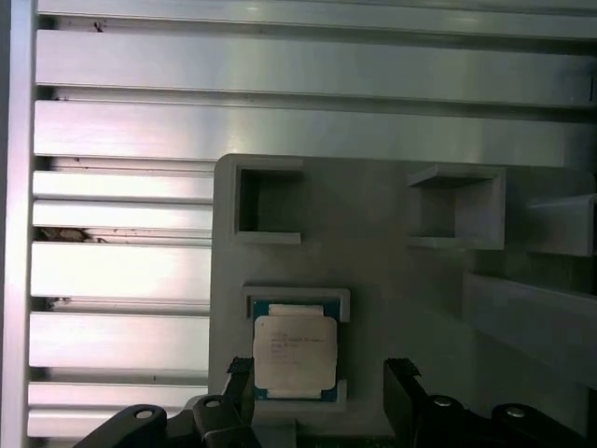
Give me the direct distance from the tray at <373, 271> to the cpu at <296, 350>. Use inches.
2.4 in
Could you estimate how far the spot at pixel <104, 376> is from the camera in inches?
I'd estimate 8.2 in.
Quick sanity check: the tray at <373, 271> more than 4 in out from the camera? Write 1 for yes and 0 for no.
1
